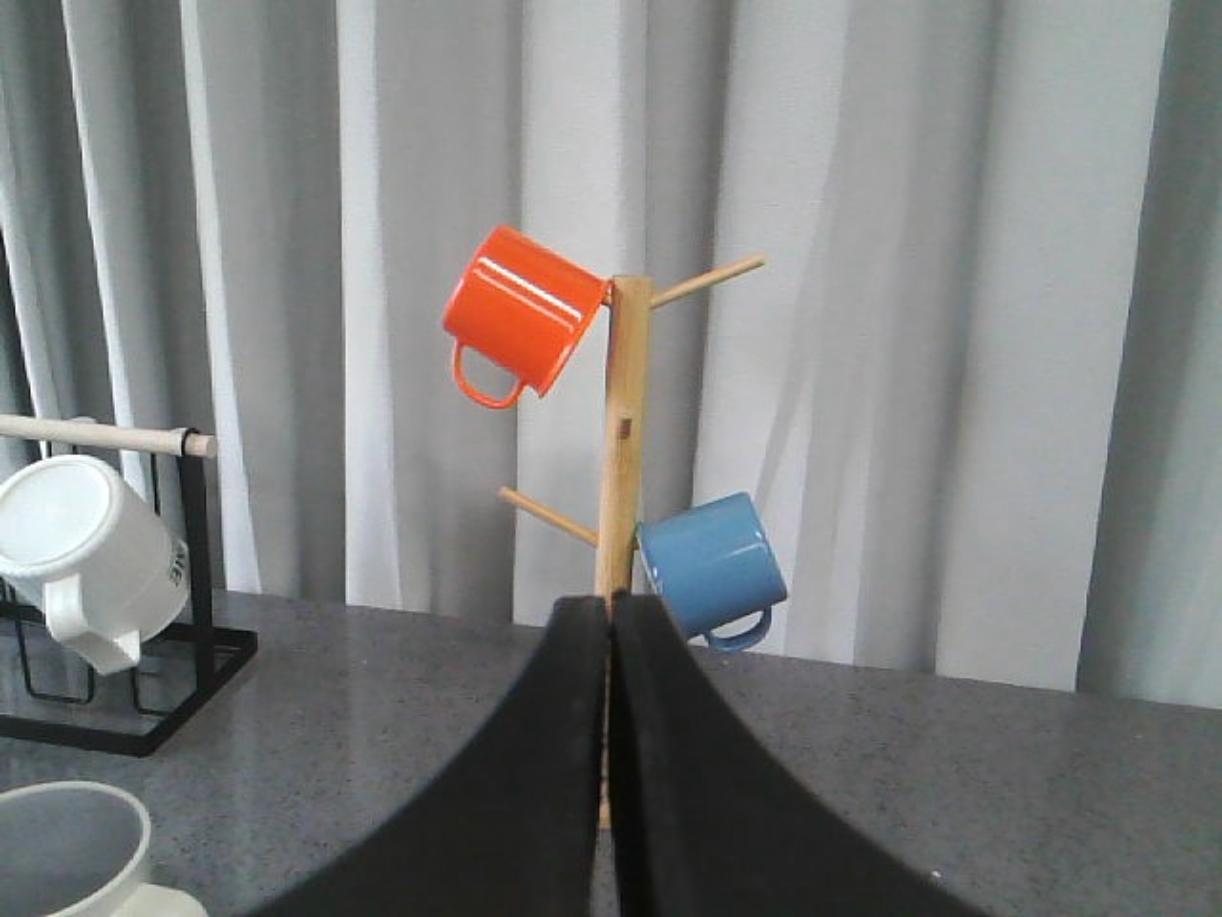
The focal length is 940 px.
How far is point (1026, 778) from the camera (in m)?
0.575
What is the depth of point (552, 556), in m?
0.721
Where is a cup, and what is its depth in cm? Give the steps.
Pixel: (524, 304)
Endpoints: (455, 289), (568, 357)
Span in pixels = √((568 − 455)² + (357 − 289)²) = 132 px
Physical span ≈ 6.8 cm
Distance from the camera = focal length × physical span / span in pixels = 940 × 6.8 / 132 = 48.4 cm
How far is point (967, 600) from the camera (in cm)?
67.0
